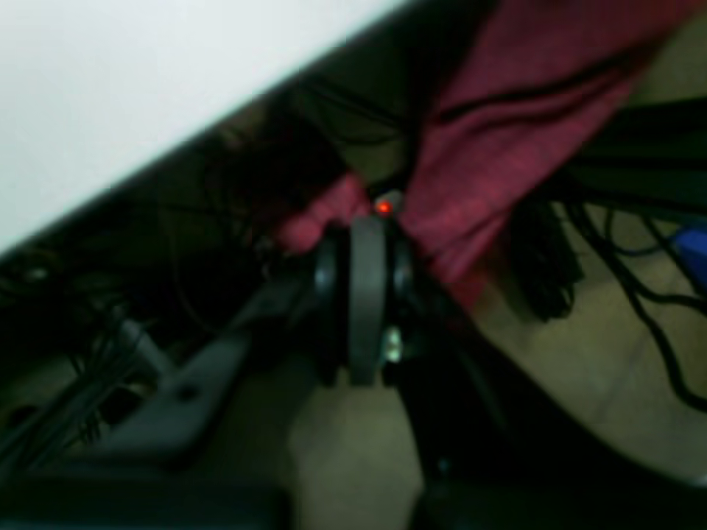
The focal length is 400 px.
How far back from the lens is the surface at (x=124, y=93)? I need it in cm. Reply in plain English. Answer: The distance between the lens and the surface at (x=124, y=93) is 8.9 centimeters.
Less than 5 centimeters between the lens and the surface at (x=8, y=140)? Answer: No.
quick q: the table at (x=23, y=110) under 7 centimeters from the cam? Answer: No.
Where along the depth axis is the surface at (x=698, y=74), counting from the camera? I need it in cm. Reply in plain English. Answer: The depth of the surface at (x=698, y=74) is 76.2 centimeters.
